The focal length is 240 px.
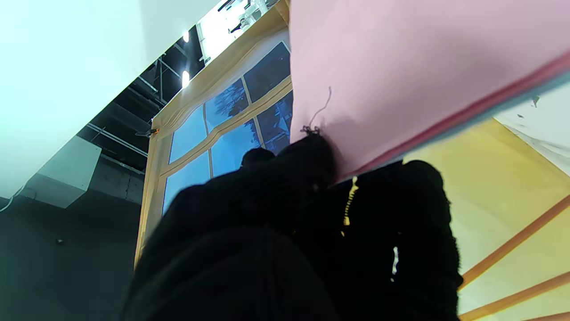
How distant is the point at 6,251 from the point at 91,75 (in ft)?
5.857

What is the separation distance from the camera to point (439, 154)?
1.564 ft

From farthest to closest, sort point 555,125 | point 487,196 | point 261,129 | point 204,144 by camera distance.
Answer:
point 204,144 > point 261,129 > point 487,196 > point 555,125

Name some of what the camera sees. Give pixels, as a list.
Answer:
- pink document [401, 76]

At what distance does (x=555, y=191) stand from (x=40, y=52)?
64.98 inches

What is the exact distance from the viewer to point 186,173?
841mm

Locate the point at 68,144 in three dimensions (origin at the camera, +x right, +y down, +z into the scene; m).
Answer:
(-1.936, -0.163, 2.161)

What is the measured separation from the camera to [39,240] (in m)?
2.048

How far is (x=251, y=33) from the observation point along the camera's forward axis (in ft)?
3.583

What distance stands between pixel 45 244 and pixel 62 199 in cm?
42.1

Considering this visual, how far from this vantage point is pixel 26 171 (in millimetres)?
1429

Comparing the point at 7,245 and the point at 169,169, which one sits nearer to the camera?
the point at 169,169

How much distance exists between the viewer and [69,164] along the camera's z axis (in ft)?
6.800

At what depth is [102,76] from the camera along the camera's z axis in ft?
3.813

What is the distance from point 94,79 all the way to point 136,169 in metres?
2.189

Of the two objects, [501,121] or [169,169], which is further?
[169,169]

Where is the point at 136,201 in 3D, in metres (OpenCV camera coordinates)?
(-1.681, 0.439, 2.774)

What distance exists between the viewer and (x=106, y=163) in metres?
2.693
